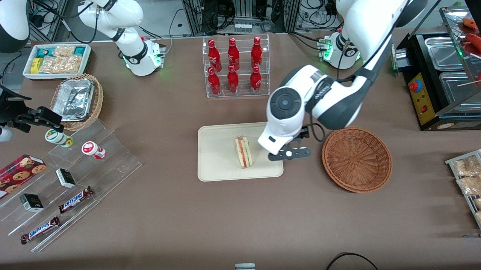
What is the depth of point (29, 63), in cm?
130.8
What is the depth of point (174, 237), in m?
0.994
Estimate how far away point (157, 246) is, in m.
0.984
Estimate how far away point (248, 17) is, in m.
2.155
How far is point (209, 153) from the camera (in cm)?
112.3
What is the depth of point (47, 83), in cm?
131.6
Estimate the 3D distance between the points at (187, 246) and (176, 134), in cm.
49.6
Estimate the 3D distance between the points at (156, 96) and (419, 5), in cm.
110.0
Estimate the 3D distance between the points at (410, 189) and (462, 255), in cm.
27.9
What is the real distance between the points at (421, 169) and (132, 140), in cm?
130.5
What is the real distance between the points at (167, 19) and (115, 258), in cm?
213.7
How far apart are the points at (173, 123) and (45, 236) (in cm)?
68.8
